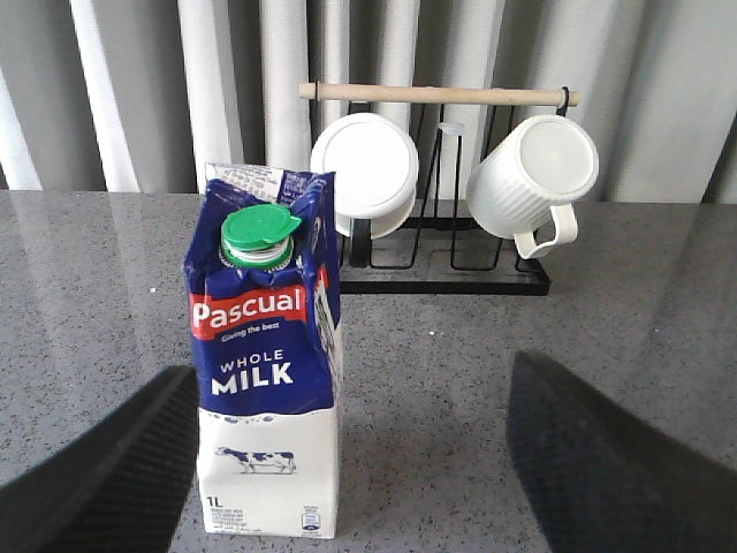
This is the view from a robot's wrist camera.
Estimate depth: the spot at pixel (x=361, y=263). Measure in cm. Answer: Close to 47.4 cm.
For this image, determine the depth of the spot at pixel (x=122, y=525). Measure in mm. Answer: Estimated at 76 mm.
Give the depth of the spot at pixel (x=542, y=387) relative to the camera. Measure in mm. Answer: 96 mm from the camera.
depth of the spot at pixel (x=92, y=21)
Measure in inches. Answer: It's roughly 22.4 in from the lens.
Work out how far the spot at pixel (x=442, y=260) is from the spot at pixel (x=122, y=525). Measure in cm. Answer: Close to 51.1 cm.
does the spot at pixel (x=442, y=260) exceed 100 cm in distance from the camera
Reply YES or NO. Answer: NO
